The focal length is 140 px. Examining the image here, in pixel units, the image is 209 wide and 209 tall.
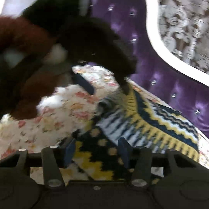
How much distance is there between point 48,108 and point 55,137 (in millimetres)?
65

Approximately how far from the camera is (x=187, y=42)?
0.426 metres

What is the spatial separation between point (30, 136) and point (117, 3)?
0.584 metres

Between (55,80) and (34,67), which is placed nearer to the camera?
(34,67)

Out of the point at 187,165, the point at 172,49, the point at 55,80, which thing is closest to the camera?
the point at 187,165

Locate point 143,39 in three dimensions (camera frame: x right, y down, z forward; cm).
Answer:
(15.2, -25.0, 49.9)

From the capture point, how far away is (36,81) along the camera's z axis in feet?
0.337

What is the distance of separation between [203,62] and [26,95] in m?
0.510

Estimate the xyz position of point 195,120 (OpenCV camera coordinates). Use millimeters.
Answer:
(278, 46, 371)

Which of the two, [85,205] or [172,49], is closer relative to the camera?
[85,205]

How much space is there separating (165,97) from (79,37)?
0.404 metres

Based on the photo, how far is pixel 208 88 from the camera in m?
0.361

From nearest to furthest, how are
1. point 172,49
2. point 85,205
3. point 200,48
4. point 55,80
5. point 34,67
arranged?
point 85,205 < point 34,67 < point 55,80 < point 200,48 < point 172,49

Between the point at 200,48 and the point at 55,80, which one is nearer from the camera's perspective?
the point at 55,80

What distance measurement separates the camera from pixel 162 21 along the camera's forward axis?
1.509 ft

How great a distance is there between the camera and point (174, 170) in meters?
0.062

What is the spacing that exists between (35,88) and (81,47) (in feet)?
0.180

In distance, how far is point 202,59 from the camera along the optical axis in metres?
0.390

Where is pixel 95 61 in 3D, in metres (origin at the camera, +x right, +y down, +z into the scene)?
(-0.009, -0.045, 0.144)

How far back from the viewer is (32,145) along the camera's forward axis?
15.7cm

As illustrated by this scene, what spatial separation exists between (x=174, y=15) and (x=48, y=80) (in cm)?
52.6

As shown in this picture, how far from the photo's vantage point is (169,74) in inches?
17.59

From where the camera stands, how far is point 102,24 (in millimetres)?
110
